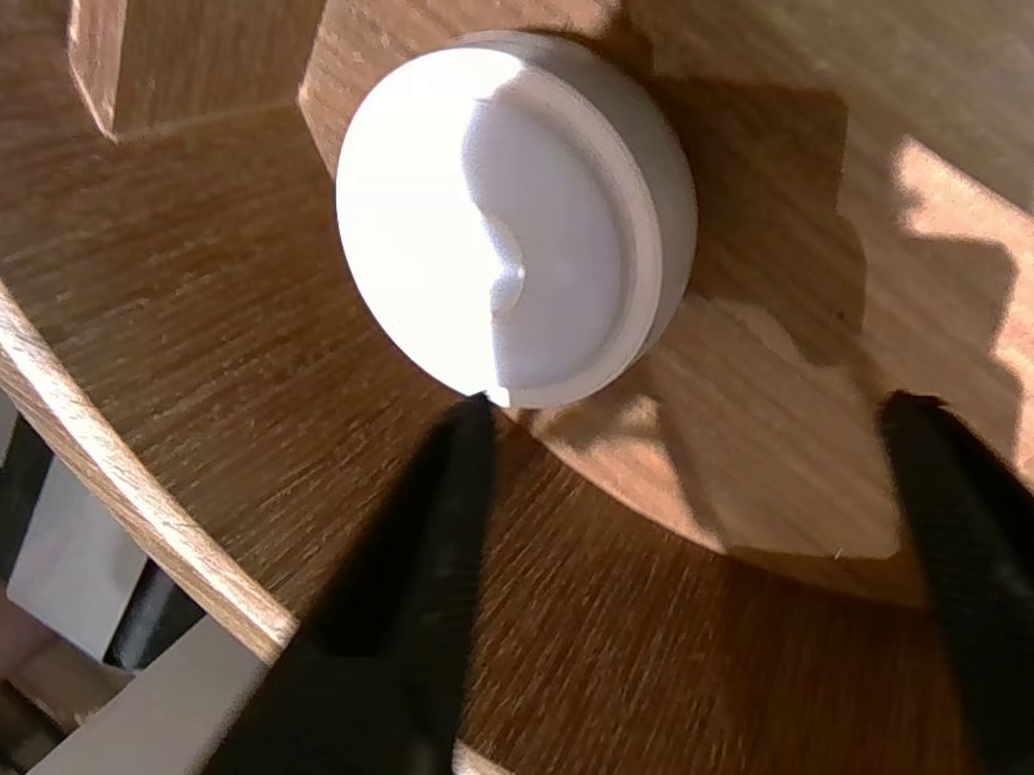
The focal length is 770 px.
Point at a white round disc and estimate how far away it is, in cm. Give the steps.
Position in the image: (515, 215)
Edge pixels: (414, 57), (622, 374)
Size in pixels = √((622 - 414)² + (374 - 57)²) = 379 px
Physical size ≈ 7.4 cm
Depth = focal length × physical size / size in pixels = 770 × 7.4 / 379 = 15.0 cm
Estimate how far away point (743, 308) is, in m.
0.203
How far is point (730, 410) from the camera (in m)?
0.220
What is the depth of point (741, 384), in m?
0.215
